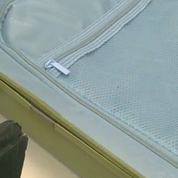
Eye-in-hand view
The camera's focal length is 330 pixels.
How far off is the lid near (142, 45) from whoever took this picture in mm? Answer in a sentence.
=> That's 455 mm.
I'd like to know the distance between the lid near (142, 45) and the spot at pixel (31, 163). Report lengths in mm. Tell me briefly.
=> Straight line: 212 mm.
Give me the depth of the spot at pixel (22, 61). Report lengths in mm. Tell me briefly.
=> About 395 mm.
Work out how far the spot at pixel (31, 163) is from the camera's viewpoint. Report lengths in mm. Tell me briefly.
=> Around 414 mm.
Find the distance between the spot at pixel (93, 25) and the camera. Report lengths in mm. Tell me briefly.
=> Depth: 467 mm.
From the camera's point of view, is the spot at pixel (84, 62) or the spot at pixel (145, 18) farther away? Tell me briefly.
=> The spot at pixel (145, 18), by depth.
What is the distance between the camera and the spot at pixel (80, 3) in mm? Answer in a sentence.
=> The spot at pixel (80, 3) sits about 484 mm away.
